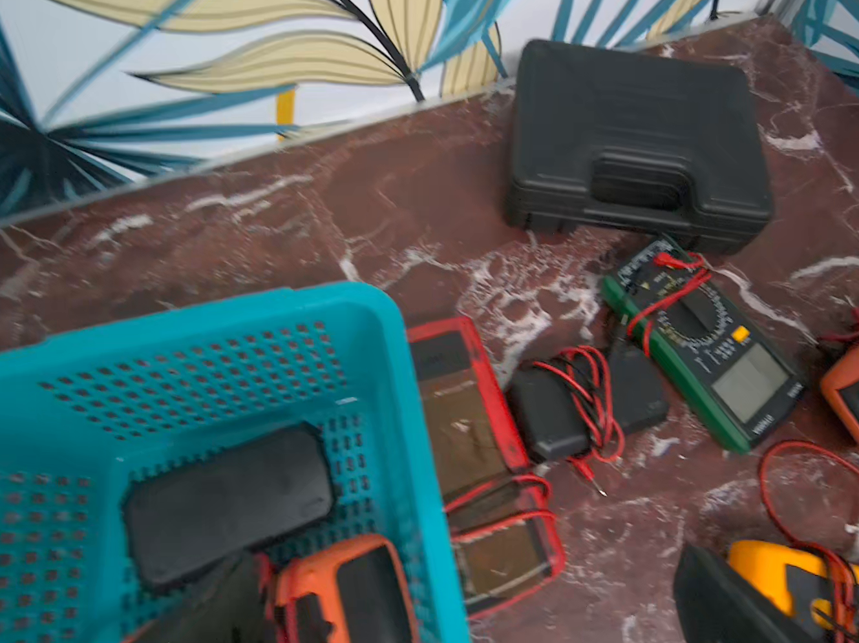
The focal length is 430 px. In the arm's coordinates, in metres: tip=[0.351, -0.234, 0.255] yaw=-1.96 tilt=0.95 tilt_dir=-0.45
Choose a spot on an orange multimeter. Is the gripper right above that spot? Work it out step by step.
Orange multimeter: at (346, 614)
Where the gripper would land: (447, 564)
Gap right in the picture ≈ -0.055 m
Gap up in the picture ≈ -0.024 m
Picture right, in the arm's axes = (cos(yaw), sin(yaw)) = (cos(-1.96), sin(-1.96)) = (-0.379, -0.925)
Picture up, in the arm's axes = (-sin(yaw), cos(yaw)) = (0.925, -0.379)
Move = gap right * picture right + gap up * picture up = -0.055 * (-0.379, -0.925) + (-0.024) * (0.925, -0.379) = (-0.001, 0.060) m
New position = tip + move = (0.351, -0.234) + (-0.001, 0.060) = (0.350, -0.174) m
Length of the move = sqrt((-0.001)^2 + 0.060^2) = 0.060 m
Lined up (within 0.02 m)? 0.060 >= 0.02, so no
